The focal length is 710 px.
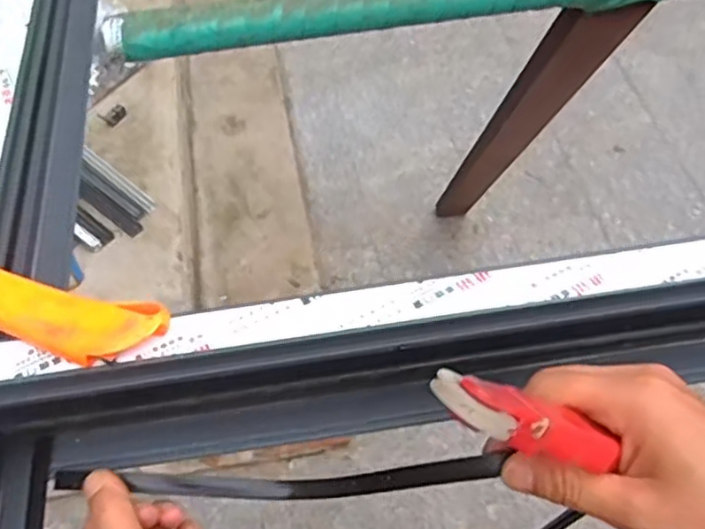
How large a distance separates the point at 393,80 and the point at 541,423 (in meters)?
2.290

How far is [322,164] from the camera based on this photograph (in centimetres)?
205.3

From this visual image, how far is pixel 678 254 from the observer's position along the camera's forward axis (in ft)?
1.301

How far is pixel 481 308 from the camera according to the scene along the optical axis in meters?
0.382

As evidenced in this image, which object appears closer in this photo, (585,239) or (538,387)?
(538,387)

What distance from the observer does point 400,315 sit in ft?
1.245

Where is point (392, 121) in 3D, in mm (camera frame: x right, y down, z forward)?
(122, -447, 2218)

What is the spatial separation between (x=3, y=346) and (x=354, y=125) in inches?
73.26

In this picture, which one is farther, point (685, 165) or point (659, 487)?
point (685, 165)

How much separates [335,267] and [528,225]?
53.7 centimetres

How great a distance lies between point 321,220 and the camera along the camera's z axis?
1.935 m

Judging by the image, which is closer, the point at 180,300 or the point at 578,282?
the point at 578,282

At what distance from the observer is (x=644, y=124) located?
2162 millimetres

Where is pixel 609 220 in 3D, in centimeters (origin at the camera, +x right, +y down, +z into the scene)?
(65.3, -11.3, 186.0)

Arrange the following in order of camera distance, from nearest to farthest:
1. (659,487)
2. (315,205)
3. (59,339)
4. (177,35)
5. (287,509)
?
(659,487)
(59,339)
(177,35)
(287,509)
(315,205)

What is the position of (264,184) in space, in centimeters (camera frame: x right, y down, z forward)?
(-25.5, -23.2, 203.4)

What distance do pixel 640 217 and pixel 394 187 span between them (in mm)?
638

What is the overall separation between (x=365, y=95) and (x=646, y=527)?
7.391ft

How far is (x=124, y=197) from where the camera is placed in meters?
1.789

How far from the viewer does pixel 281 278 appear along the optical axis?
5.775 ft

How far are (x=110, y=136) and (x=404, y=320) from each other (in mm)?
1744

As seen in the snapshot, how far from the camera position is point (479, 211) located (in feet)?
6.440

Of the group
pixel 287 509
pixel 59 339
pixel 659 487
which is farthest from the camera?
pixel 287 509
